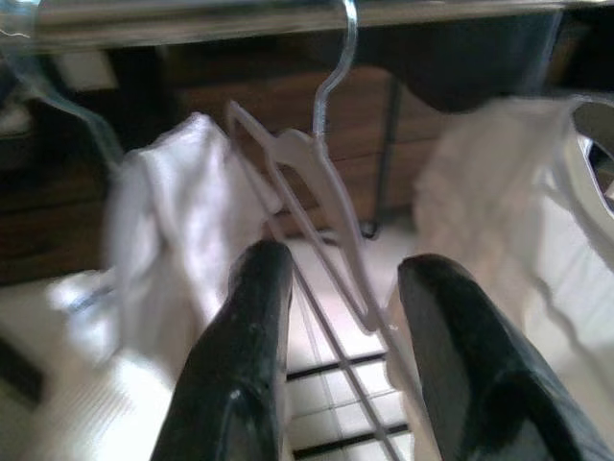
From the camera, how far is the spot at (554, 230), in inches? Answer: It's roughly 11.0 in from the lens.
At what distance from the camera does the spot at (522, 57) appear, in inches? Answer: 11.7 in from the camera.
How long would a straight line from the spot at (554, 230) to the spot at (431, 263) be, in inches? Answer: Looks like 9.4 in.
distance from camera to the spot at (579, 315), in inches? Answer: 10.1 in.
